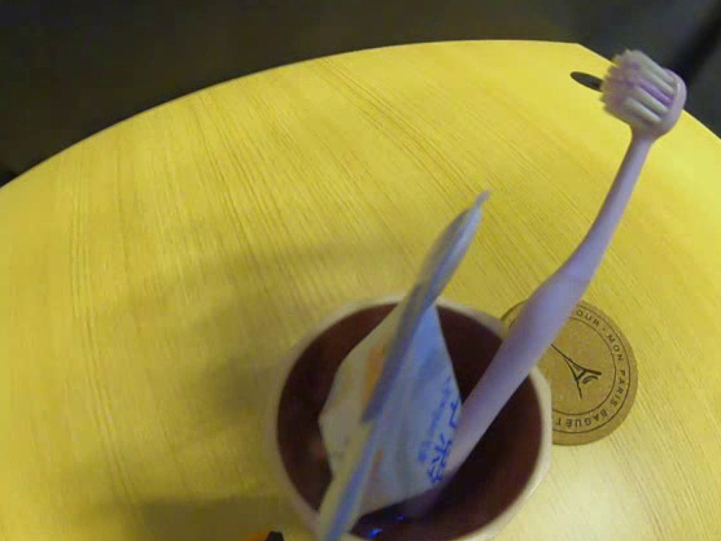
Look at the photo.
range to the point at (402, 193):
10.8 in
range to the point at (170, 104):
14.0 in
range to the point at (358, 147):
11.9 in
